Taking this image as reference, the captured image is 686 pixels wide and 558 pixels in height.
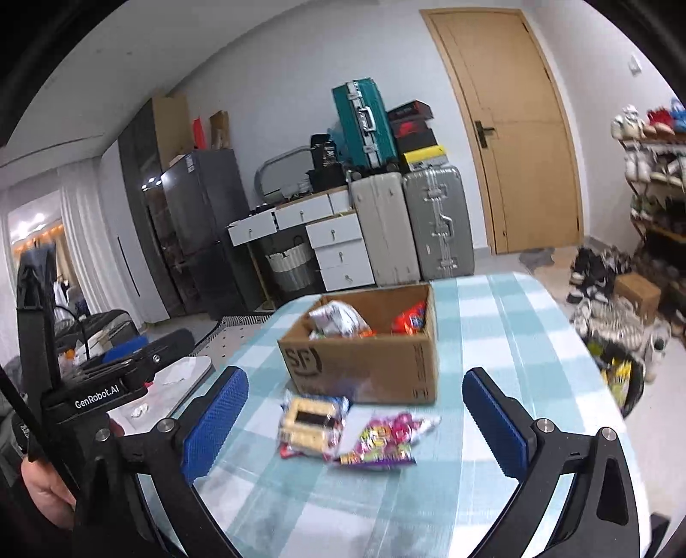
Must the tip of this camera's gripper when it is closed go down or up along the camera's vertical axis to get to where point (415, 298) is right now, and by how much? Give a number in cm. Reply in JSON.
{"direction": "up", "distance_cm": 3.4}

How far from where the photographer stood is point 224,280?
7.518 ft

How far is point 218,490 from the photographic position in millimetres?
266

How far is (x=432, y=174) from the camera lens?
5.088 feet

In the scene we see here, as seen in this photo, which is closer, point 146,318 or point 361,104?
point 361,104

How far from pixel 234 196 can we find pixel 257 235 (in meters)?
0.642

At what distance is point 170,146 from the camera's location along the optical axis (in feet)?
6.465

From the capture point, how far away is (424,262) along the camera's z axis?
1.847m

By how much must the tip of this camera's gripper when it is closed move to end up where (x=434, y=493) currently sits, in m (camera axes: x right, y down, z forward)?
(0.089, 0.184, 0.098)

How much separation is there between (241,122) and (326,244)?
1.682 meters

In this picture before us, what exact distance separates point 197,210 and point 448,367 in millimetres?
2442

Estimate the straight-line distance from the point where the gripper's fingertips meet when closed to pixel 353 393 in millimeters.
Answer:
285

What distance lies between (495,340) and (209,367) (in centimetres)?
90.8

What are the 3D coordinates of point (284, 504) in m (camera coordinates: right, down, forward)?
(-0.088, 0.259, 0.247)

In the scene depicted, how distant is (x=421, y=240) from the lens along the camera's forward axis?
1780 mm

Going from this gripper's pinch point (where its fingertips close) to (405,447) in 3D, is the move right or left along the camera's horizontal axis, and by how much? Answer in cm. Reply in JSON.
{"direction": "right", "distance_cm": 5.7}

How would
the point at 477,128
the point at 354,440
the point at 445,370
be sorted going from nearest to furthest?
1. the point at 354,440
2. the point at 445,370
3. the point at 477,128

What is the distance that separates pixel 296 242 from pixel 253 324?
0.798m

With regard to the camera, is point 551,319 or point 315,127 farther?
point 315,127

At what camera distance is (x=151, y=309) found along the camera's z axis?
2883mm

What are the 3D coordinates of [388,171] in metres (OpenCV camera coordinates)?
(0.230, -0.868, 1.657)

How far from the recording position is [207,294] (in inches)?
96.48

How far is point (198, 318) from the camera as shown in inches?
105.83

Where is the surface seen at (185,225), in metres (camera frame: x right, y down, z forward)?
(-1.653, -0.706, 2.123)

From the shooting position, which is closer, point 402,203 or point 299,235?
point 402,203

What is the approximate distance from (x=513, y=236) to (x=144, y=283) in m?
4.387

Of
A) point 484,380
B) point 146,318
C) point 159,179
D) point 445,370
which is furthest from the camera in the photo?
point 146,318
